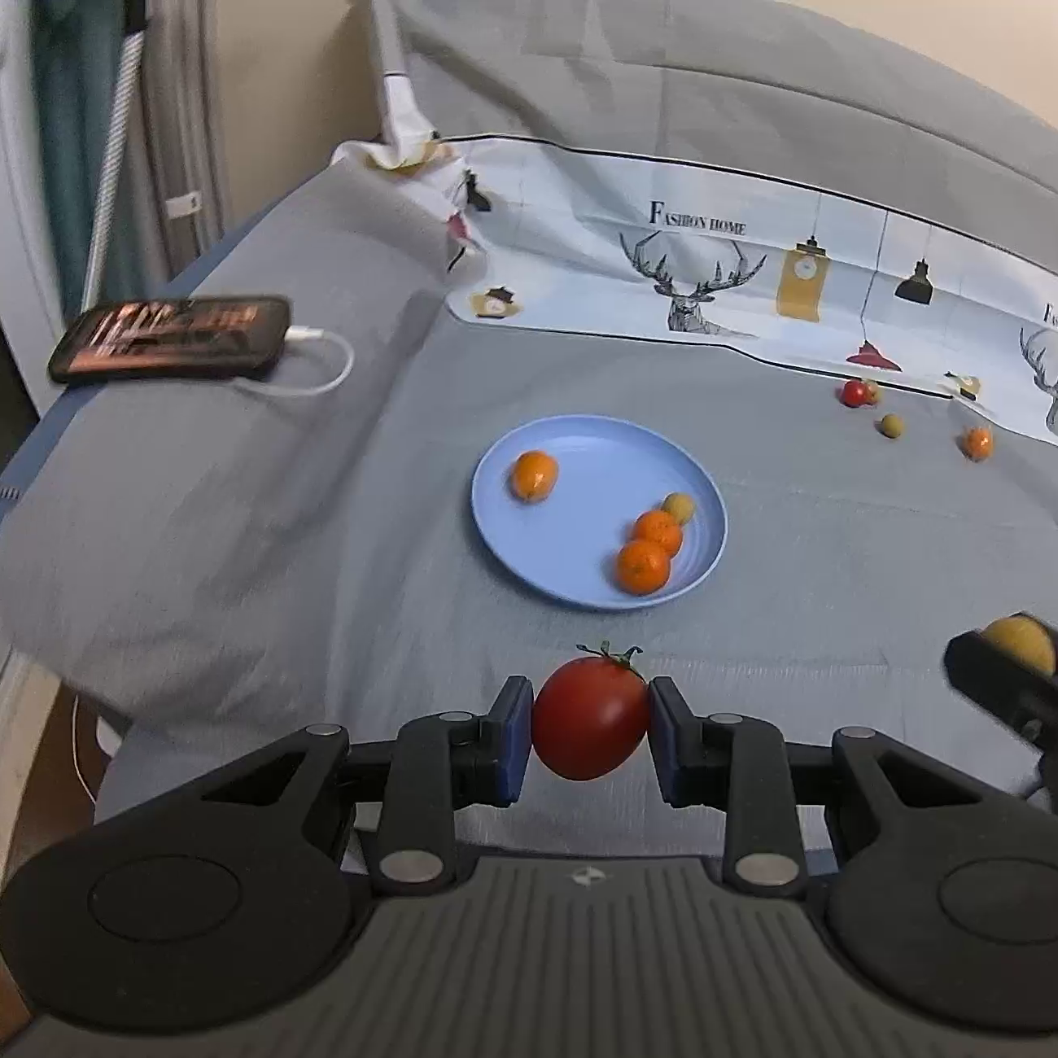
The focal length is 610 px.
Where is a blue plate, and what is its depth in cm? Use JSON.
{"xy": [562, 545], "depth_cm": 44.2}
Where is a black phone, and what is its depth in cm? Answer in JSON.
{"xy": [183, 336], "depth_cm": 28.4}
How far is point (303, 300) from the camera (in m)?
0.360
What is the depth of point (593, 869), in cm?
6.1
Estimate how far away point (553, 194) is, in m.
0.629
